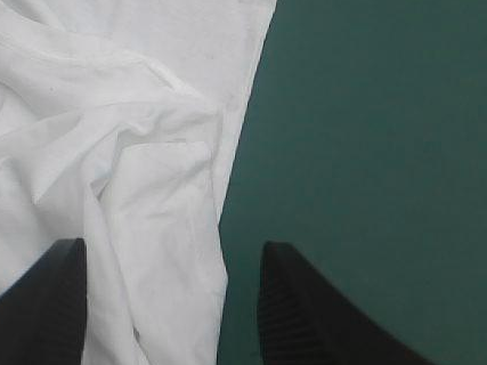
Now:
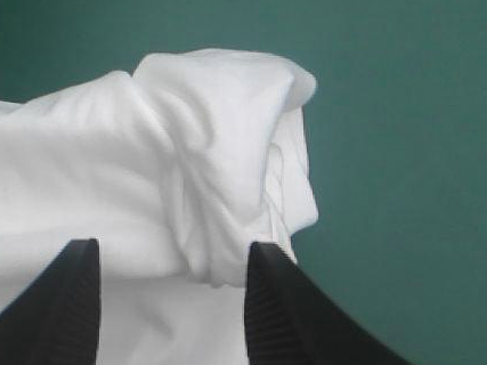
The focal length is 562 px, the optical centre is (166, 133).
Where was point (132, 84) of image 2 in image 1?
out of view
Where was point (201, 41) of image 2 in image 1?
out of view
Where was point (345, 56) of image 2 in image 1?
out of view
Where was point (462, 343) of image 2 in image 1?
[396, 18]
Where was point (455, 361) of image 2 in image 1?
[391, 27]
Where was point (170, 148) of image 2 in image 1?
out of view
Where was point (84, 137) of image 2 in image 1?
out of view
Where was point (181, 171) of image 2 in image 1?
out of view
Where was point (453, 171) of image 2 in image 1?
out of view
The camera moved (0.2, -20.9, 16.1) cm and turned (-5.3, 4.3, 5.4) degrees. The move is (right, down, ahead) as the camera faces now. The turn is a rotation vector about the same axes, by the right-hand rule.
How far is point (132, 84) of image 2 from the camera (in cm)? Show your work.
Match in image 1: out of view, so can't triangulate
Depth by eye ≈ 18.0 cm
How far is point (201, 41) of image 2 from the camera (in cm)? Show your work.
Match in image 1: out of view, so can't triangulate
Depth by eye ≈ 23.7 cm
